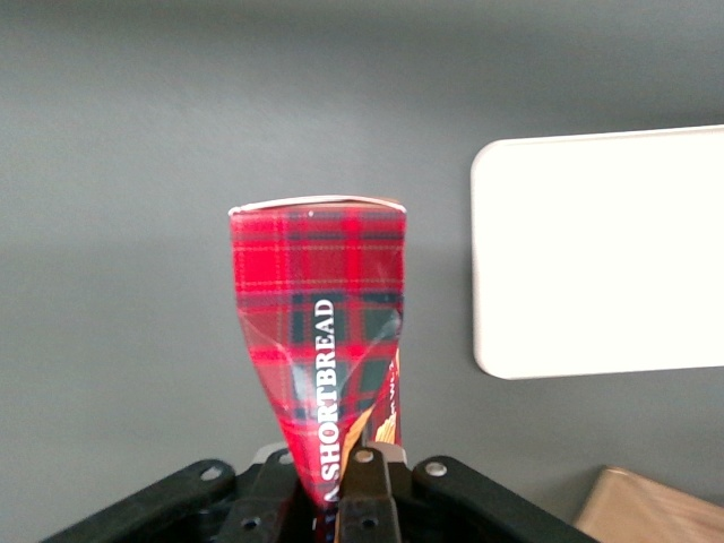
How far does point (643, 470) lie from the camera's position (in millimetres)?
540

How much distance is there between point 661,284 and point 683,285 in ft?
0.08

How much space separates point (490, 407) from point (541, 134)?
1.043ft

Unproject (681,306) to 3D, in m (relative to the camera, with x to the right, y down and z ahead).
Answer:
(0.357, 0.032, 0.492)

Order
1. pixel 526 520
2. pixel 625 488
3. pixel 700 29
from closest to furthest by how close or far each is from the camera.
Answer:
pixel 526 520 → pixel 700 29 → pixel 625 488

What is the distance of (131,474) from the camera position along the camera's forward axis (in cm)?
56.2

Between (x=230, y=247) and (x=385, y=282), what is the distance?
0.42 meters

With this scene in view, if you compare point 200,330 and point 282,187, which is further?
point 200,330

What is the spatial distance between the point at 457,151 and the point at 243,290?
41.2cm

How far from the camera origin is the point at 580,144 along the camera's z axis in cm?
45.9

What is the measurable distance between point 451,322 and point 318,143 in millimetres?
250

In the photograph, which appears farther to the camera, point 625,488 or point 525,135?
point 625,488

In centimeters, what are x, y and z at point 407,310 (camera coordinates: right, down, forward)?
(4.9, 3.8, 50.6)

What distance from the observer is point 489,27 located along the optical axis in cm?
44.2

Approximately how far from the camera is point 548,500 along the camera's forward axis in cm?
55.3

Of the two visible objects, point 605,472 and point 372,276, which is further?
point 605,472

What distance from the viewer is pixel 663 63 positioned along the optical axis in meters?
0.44

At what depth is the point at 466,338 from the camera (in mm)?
511

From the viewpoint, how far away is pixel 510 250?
1.595ft

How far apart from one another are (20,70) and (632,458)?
2.711ft

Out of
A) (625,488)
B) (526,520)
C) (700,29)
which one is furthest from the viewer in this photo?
(625,488)

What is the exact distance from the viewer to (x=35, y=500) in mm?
574

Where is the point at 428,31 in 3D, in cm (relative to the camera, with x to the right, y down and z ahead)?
(6.4, -25.1, 44.5)
